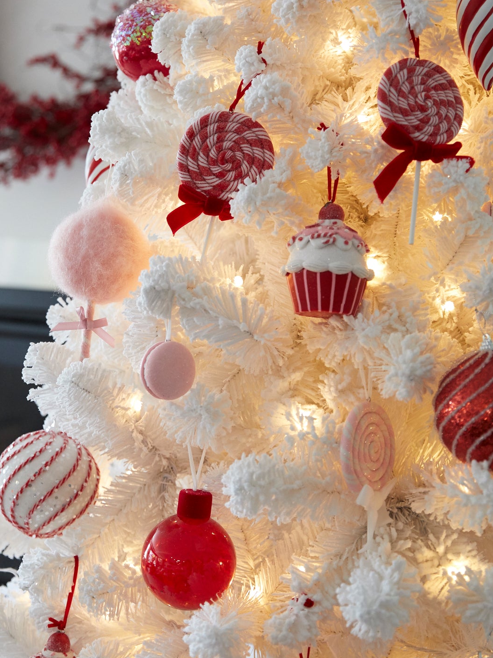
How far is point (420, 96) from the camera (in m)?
0.54
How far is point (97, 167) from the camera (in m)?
0.78
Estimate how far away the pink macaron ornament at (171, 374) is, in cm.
58.5
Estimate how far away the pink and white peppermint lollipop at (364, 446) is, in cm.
54.7
